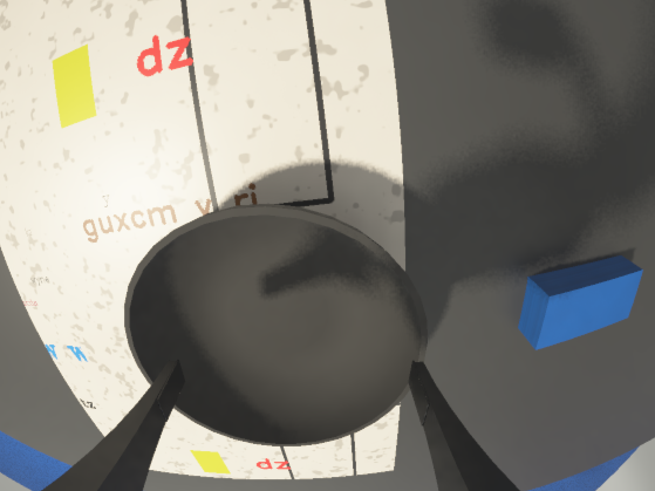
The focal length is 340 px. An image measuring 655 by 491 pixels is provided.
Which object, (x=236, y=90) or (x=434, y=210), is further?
(x=434, y=210)

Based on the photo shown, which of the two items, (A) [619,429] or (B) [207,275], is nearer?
(B) [207,275]

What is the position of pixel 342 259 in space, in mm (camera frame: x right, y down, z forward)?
(7, 6, 155)

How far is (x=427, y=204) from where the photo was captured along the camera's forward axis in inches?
6.18

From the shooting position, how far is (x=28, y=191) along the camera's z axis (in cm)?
14.2

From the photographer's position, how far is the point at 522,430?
9.57 inches

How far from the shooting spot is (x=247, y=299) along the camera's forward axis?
168 mm

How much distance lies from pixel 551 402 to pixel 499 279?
16.5 centimetres

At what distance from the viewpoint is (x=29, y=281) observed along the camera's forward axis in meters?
0.165

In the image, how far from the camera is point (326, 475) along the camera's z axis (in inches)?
9.73

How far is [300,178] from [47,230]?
0.511ft

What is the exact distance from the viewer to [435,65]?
131 mm

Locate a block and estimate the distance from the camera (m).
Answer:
(578, 300), 0.158 m

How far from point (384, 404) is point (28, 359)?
283 mm

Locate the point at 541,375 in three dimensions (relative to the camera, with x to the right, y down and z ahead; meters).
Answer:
(0.168, 0.101, 0.214)

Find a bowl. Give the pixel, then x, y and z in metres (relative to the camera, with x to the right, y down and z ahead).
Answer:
[277,324], at (-0.027, 0.042, 0.175)

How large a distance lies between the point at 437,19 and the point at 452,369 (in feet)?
0.660

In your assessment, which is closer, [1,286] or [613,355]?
[1,286]

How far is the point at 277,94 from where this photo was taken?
13.4 cm
